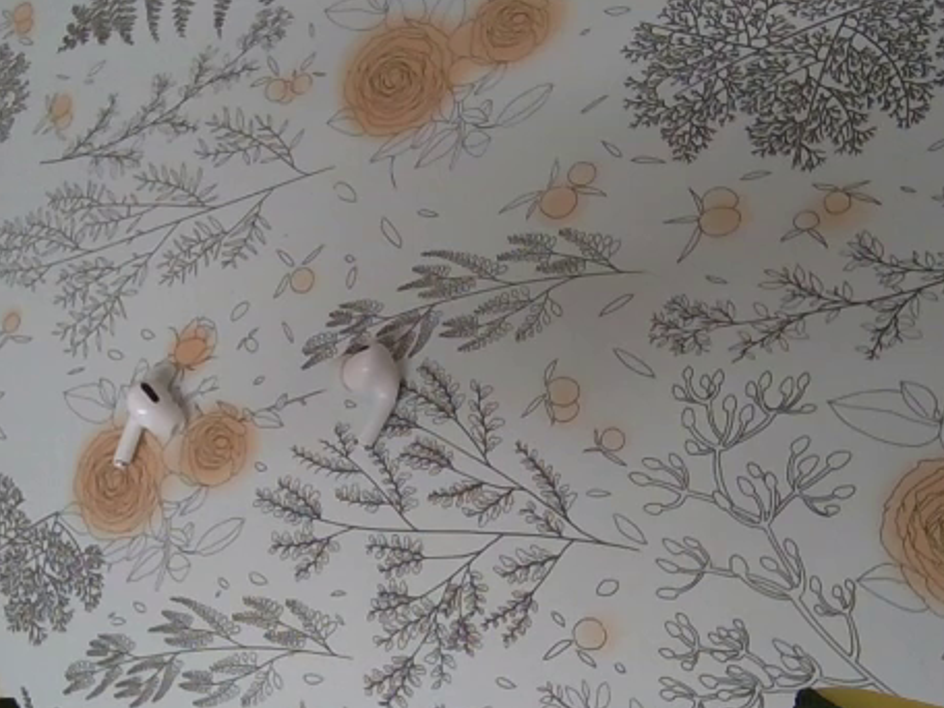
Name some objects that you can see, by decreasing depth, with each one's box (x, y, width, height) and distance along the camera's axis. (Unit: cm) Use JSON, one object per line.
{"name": "white wireless earbud", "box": [114, 375, 68, 93], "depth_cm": 27.7}
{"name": "white wireless earbud", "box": [342, 344, 60, 103], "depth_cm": 24.9}

